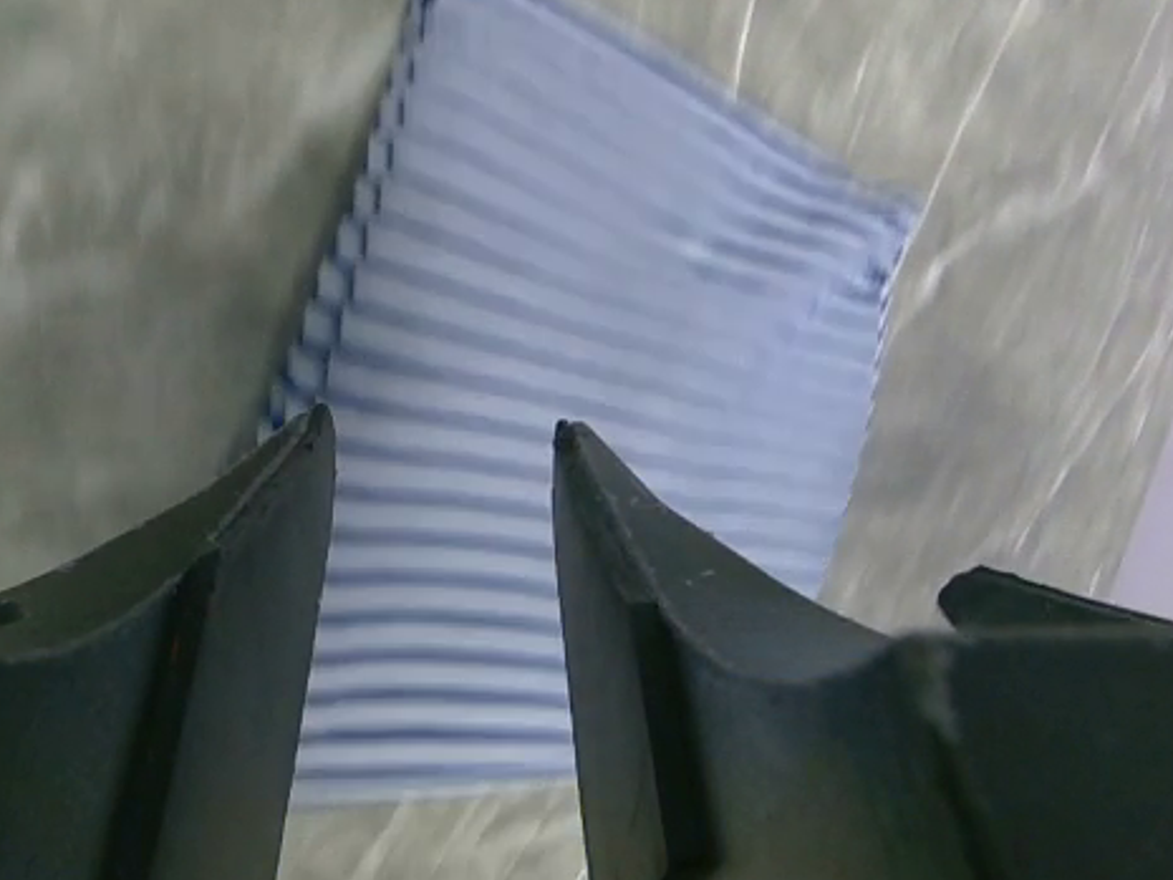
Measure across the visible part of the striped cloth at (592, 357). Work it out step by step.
Real size: about 22.5 cm
Endpoints: (440, 789), (692, 73)
Size in pixels = sqrt((692 - 440)^2 + (789 - 73)^2) = 759 px
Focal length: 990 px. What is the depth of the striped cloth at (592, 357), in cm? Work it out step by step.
Depth = focal length * real size / size in pixels = 990 * 22.5 / 759 = 29.3 cm
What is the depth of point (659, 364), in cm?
31.0
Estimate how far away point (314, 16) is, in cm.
21.2
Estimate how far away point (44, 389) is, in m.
0.198
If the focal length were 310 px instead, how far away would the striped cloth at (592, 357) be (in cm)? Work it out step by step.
Depth = focal length * real size / size in pixels = 310 * 22.5 / 759 = 9.2 cm
